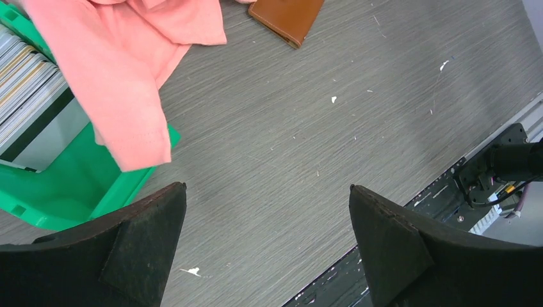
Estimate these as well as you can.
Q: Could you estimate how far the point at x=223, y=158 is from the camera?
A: About 32.5 centimeters.
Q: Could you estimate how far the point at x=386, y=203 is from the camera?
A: About 11.0 centimeters.
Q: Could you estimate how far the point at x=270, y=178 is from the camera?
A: About 34.3 centimeters.
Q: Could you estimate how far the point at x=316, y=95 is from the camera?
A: About 37.4 centimeters.
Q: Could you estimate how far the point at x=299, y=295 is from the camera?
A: About 34.6 centimeters.
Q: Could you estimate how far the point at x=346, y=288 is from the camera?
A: About 36.8 centimeters.
